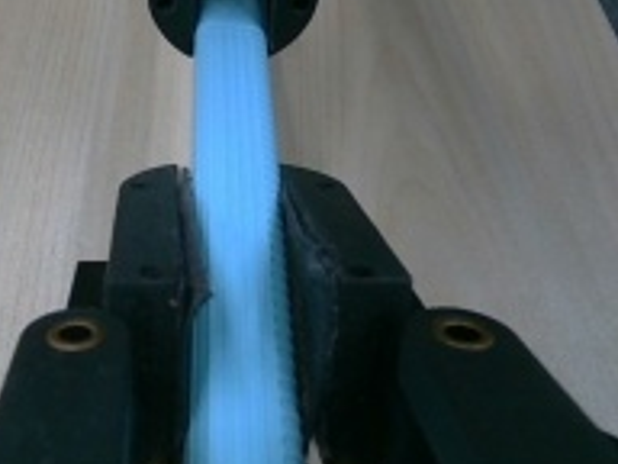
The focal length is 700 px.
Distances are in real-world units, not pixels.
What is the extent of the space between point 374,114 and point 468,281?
0.049m

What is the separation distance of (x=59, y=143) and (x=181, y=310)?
0.112 metres

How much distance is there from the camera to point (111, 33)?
191mm

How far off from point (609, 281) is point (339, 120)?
0.225 ft

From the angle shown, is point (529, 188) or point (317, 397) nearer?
point (317, 397)

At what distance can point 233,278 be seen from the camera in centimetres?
8.4

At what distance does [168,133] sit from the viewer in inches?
6.81

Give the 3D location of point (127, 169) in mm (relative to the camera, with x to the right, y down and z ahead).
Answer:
(-44, -15, 166)

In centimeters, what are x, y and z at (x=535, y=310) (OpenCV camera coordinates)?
(4.5, 1.6, 15.7)

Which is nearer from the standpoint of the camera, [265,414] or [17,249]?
[265,414]

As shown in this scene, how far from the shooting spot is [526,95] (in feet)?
0.622

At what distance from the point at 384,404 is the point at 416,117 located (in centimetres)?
11.6

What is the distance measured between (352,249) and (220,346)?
0.060ft

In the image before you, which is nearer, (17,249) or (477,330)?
(477,330)

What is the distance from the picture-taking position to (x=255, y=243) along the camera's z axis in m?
0.088

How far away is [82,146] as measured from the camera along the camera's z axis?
0.168 m

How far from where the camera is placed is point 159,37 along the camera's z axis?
191 millimetres

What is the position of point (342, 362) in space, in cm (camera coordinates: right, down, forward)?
(0.3, 1.3, 7.5)

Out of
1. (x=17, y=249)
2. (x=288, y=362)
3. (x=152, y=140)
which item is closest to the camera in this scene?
(x=288, y=362)

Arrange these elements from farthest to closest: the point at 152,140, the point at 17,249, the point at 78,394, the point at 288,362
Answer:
the point at 152,140, the point at 17,249, the point at 288,362, the point at 78,394

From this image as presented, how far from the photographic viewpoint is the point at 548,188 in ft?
0.571

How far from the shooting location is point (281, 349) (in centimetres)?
8.2

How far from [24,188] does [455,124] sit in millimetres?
108
